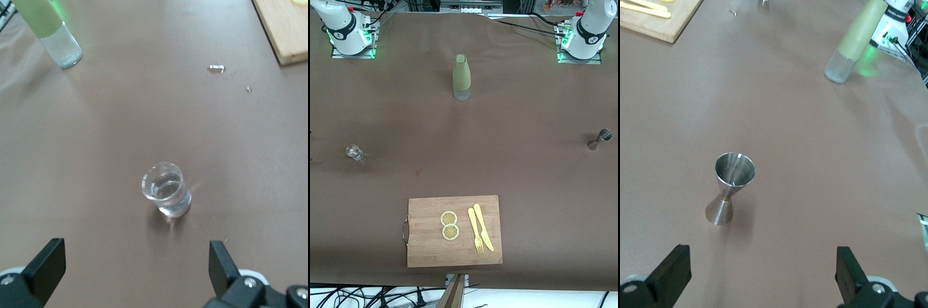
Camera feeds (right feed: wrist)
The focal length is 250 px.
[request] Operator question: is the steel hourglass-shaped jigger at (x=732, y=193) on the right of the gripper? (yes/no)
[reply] No
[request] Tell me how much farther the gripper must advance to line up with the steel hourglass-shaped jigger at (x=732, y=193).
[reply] Approximately 13.4cm
